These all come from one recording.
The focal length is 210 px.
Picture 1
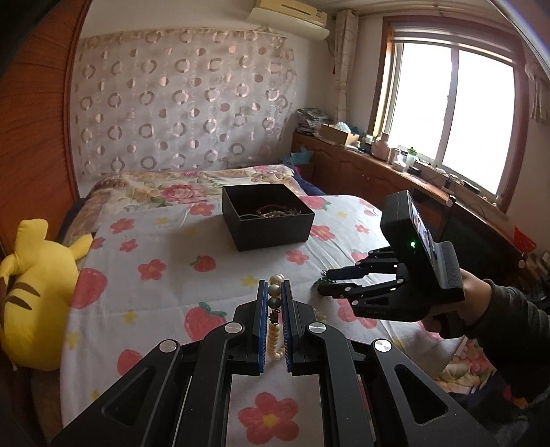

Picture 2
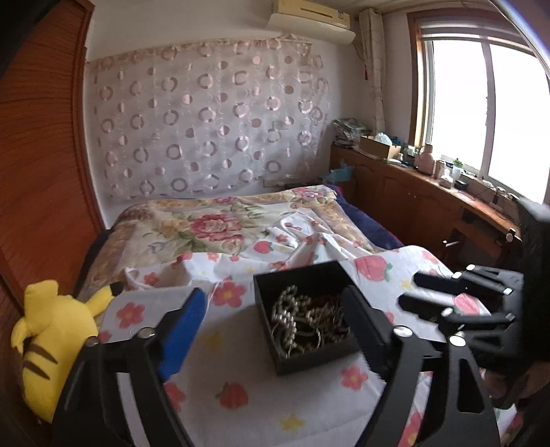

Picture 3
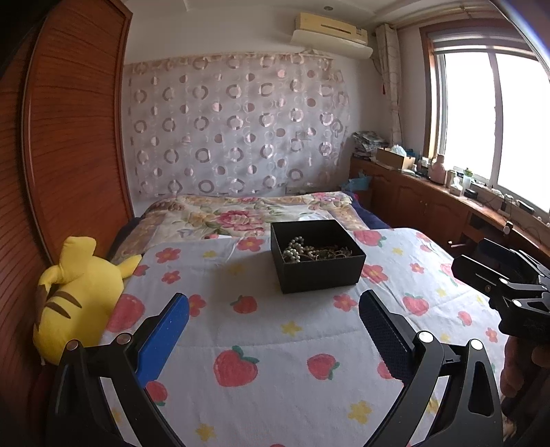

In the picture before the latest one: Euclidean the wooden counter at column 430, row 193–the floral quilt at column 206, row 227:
139.9 cm
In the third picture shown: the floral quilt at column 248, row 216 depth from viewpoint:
120.9 cm
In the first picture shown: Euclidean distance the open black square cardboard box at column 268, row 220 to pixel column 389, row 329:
23.1 cm
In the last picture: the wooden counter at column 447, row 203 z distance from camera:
106.9 cm
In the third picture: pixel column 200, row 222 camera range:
109.6 cm
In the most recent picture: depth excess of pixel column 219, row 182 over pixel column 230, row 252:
164.0 cm
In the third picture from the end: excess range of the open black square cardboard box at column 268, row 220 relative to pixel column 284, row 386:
14.6 cm
